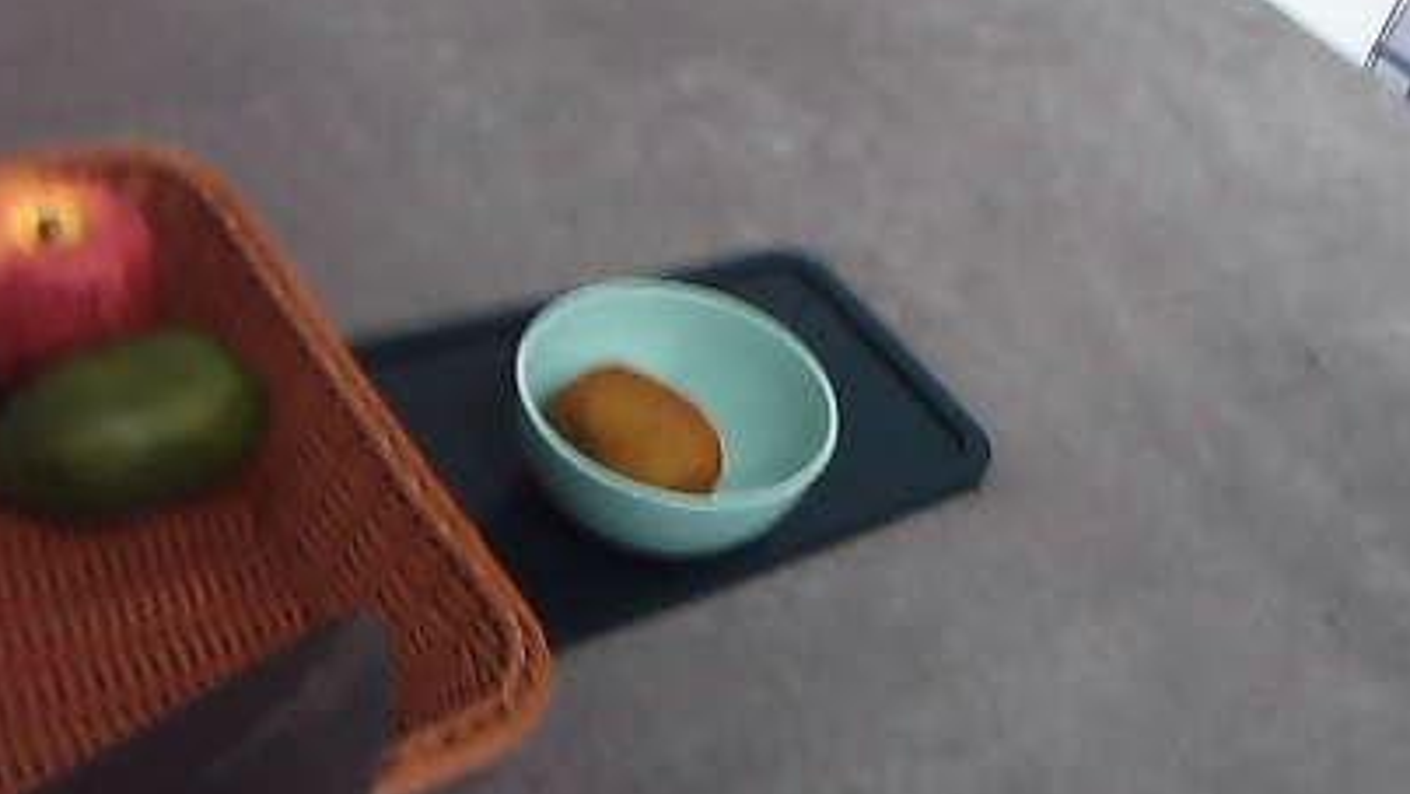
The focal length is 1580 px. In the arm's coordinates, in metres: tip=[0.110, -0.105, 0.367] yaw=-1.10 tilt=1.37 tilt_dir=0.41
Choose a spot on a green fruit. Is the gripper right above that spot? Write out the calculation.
Green fruit: at (138, 421)
Going straight down, the gripper lands: below the picture
Gap right in the picture ≈ -0.174 m
Gap up in the picture ≈ 0.303 m
Picture right, in the arm's axes = (cos(yaw), sin(yaw)) = (cos(-1.10), sin(-1.10)) = (0.454, -0.891)
Picture up, in the arm's axes = (-sin(yaw), cos(yaw)) = (0.891, 0.454)
Move = gap right × picture right + gap up × picture up = -0.174 × (0.454, -0.891) + 0.303 × (0.891, 0.454) = (0.191, 0.293) m
New position = tip + move = (0.110, -0.105) + (0.191, 0.293) = (0.301, 0.188) m
Length of the move = √(0.191² + 0.293²) = 0.350 m
Lined up (within 0.02 m)? 0.350 ≥ 0.02, so no
